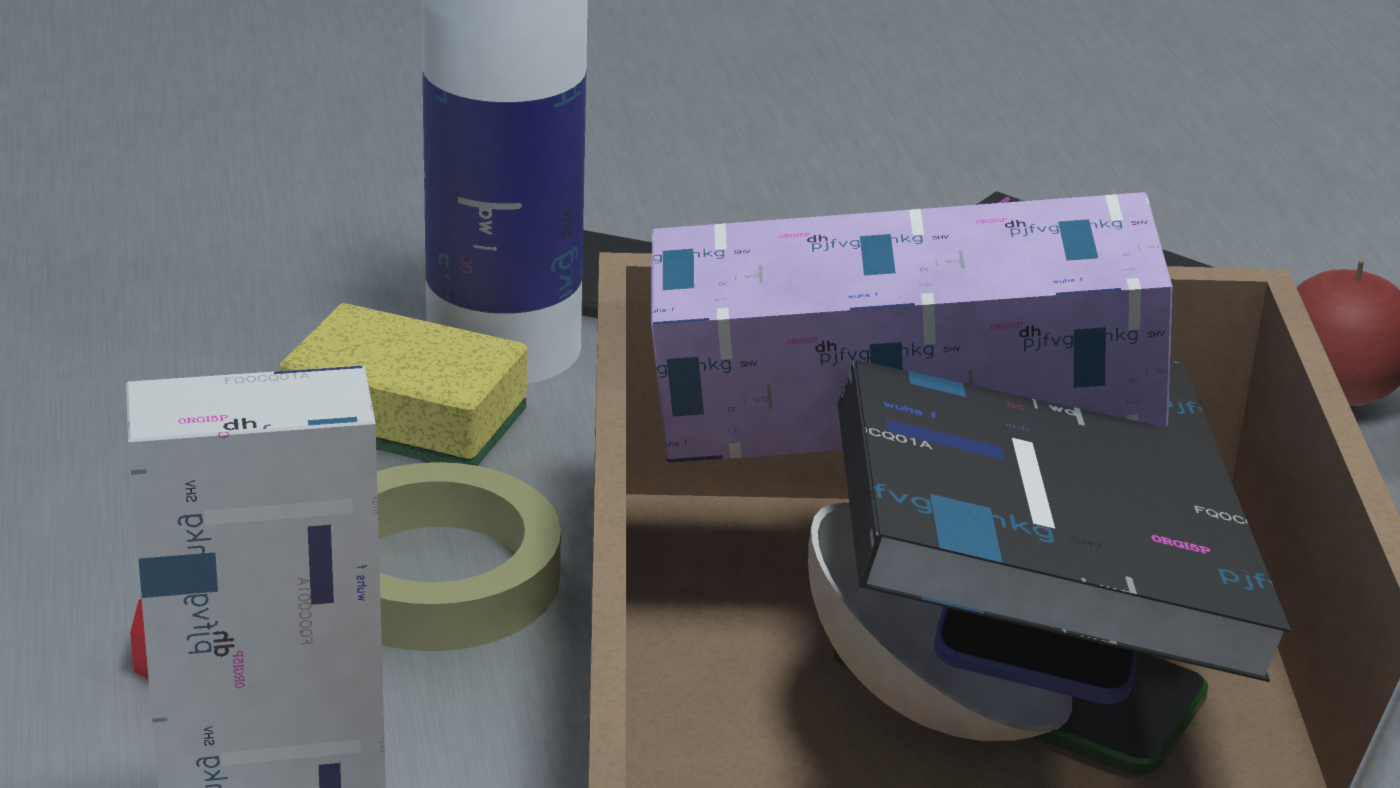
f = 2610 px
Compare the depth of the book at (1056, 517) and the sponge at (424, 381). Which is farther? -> sponge
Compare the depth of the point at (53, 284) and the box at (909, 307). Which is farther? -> point at (53, 284)
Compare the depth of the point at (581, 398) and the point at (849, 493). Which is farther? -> point at (581, 398)
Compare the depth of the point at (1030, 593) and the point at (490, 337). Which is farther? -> point at (490, 337)
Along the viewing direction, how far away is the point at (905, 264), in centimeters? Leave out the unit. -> 103.4
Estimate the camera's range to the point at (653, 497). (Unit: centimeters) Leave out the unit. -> 117.7
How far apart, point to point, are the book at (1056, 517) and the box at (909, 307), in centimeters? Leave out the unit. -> 11.2
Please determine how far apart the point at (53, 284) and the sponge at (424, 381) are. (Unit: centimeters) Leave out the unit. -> 24.8
